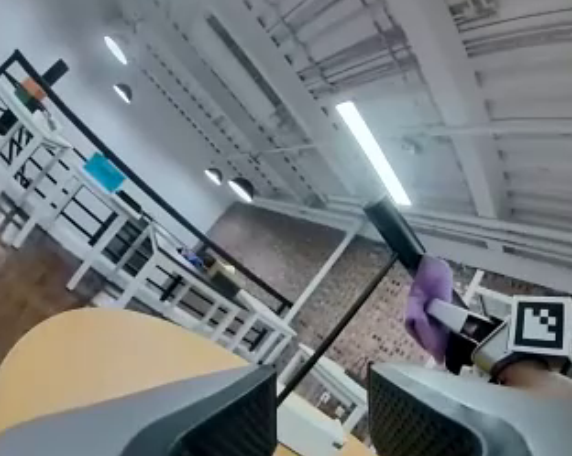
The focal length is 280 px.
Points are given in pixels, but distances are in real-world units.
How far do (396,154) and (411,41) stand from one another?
157.9 cm

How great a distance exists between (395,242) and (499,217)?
244.9cm

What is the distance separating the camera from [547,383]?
0.179 m

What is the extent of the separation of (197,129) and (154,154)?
0.908m

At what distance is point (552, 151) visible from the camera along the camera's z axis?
1496 millimetres

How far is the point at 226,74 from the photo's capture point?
3.286 meters

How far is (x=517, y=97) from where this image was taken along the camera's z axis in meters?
1.440

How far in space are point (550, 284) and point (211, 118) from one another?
18.280 ft

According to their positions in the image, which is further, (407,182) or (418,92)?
(407,182)

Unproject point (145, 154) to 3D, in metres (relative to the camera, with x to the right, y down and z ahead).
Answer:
(-2.581, -1.316, 4.806)

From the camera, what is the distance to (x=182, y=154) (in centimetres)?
504.7

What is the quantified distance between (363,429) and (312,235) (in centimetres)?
298.9

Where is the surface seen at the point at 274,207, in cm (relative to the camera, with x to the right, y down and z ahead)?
(-24.5, -40.4, 555.9)

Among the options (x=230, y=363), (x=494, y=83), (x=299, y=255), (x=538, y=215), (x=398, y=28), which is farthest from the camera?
(x=299, y=255)

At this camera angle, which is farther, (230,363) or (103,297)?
(103,297)

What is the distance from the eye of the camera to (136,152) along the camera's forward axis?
4.733 meters

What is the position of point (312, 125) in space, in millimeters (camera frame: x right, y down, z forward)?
(295, -1210, 3127)

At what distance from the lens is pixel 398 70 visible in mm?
1999

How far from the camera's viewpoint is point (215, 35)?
2767 mm

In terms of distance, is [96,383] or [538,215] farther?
[538,215]

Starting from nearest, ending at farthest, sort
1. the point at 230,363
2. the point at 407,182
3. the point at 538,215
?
1. the point at 230,363
2. the point at 538,215
3. the point at 407,182

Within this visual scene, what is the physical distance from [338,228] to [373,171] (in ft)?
3.709

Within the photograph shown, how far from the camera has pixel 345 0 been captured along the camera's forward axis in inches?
69.80
